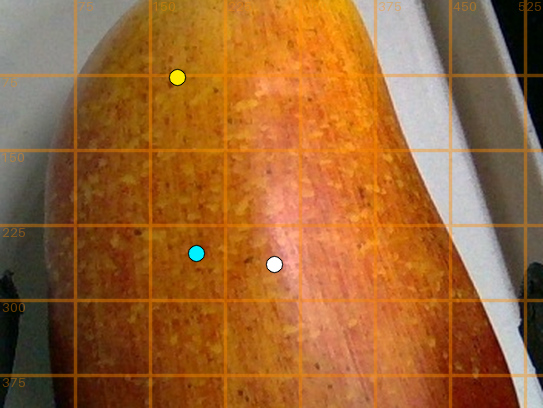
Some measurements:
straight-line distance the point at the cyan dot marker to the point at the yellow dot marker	0.9 inches
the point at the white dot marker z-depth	2.8 inches
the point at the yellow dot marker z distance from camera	3.1 inches
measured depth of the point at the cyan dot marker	2.8 inches
